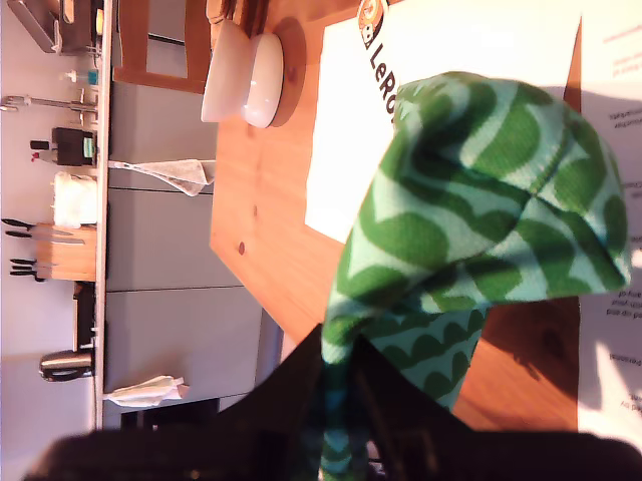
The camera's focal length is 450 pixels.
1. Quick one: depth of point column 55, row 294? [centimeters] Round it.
about 227 cm
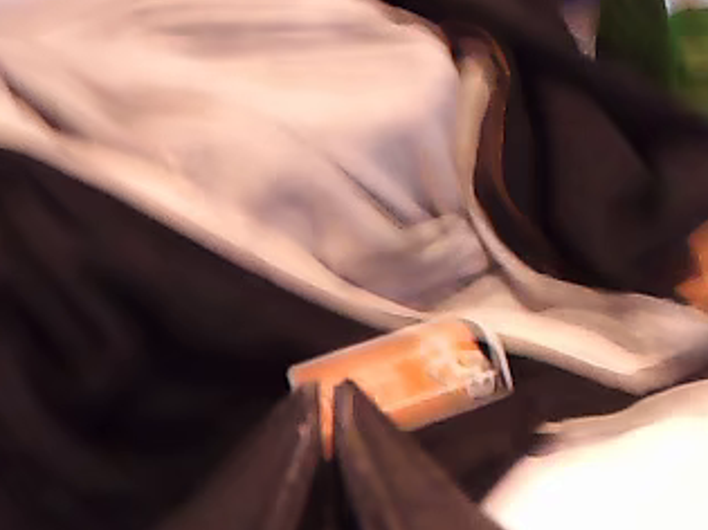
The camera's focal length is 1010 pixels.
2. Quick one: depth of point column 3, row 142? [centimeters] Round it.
about 42 cm
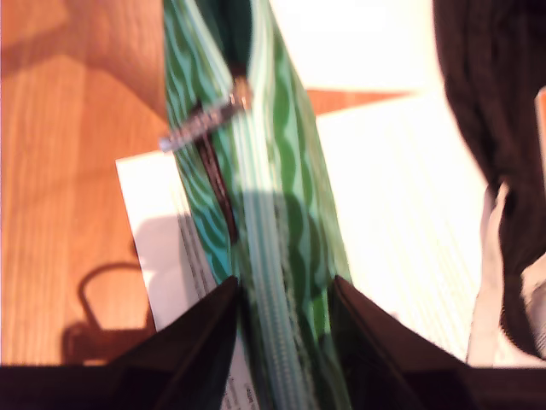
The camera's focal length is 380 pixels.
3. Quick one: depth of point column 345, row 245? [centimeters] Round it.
about 25 cm
